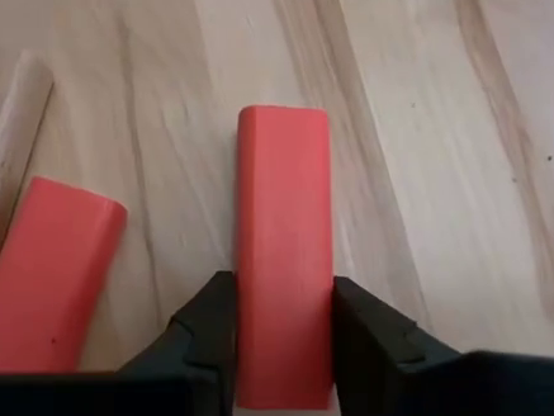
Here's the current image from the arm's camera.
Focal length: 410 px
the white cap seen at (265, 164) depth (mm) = not found
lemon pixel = not in view
